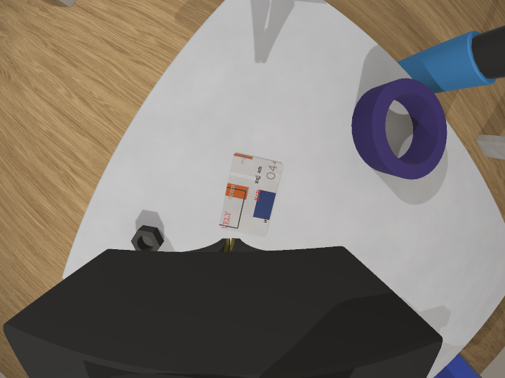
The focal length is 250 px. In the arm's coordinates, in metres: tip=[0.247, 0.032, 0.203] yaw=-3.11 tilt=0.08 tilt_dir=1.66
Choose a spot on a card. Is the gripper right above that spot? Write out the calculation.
Card: at (250, 194)
Spot straight below the gripper: (236, 198)
Gap right in the image ≈ 0.015 m
Gap up in the image ≈ 0.004 m
Image right, in the arm's axes = (cos(yaw), sin(yaw)) = (cos(-3.11), sin(-3.11)) = (-1.000, -0.032)
Image up, in the arm's axes = (-sin(yaw), cos(yaw)) = (0.032, -1.000)
Move = gap right × image right + gap up × image up = 0.015 × (-1.000, -0.032) + 0.004 × (0.032, -1.000) = (-0.015, -0.004) m
Goal = tip + move = (0.247, 0.032) + (-0.015, -0.004) = (0.232, 0.028) m
Distance to move = √((-0.015)² + (-0.004)²) = 0.016 m
Lined up (within 0.02 m)? 0.016 < 0.02, so yes
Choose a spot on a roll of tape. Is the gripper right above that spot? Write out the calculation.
Roll of tape: at (423, 124)
Spot straight below the gripper: (236, 198)
Gap right in the image ≈ 0.222 m
Gap up in the image ≈ 0.088 m
Image right, in the arm's axes = (cos(yaw), sin(yaw)) = (cos(-3.11), sin(-3.11)) = (-1.000, -0.032)
Image up, in the arm's axes = (-sin(yaw), cos(yaw)) = (0.032, -1.000)
Move = gap right × image right + gap up × image up = 0.222 × (-1.000, -0.032) + 0.088 × (0.032, -1.000) = (-0.219, -0.095) m
Goal = tip + move = (0.247, 0.032) + (-0.219, -0.095) = (0.028, -0.063) m
Distance to move = √((-0.219)² + (-0.095)²) = 0.239 m
Lined up (within 0.02 m)? 0.239 ≥ 0.02, so no
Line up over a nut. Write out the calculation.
Nut: at (151, 234)
Spot straight below the gripper: (236, 198)
Gap right in the image ≈ -0.096 m
Gap up in the image ≈ -0.036 m
Image right, in the arm's axes = (cos(yaw), sin(yaw)) = (cos(-3.11), sin(-3.11)) = (-1.000, -0.032)
Image up, in the arm's axes = (-sin(yaw), cos(yaw)) = (0.032, -1.000)
Move = gap right × image right + gap up × image up = -0.096 × (-1.000, -0.032) + (-0.036) × (0.032, -1.000) = (0.095, 0.039) m
Goal = tip + move = (0.247, 0.032) + (0.095, 0.039) = (0.342, 0.071) m
Distance to move = √(0.095² + 0.039²) = 0.103 m
Lined up already (within 0.02 m)? 0.103 ≥ 0.02, so no
